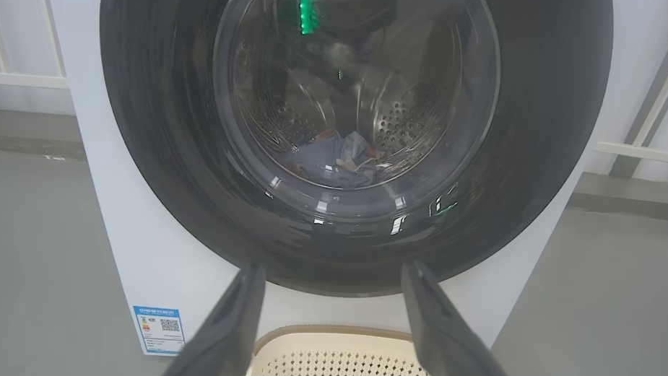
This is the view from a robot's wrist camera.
**The spot at pixel [520, 160] or the spot at pixel [202, 302]: which one is farther away from the camera?**
spot at pixel [202, 302]

**The spot at pixel [170, 239] or the spot at pixel [575, 252]: which one is farther away from the camera?**
spot at pixel [575, 252]

**The spot at pixel [656, 239] or the spot at pixel [379, 56]: which one is farther away from the camera?**
spot at pixel [656, 239]

**Estimate the real-world distance between the spot at pixel [575, 252] and the spot at pixel [37, 254]. (Unit: centimeters) No need to be exact. Leave out the unit.**
150

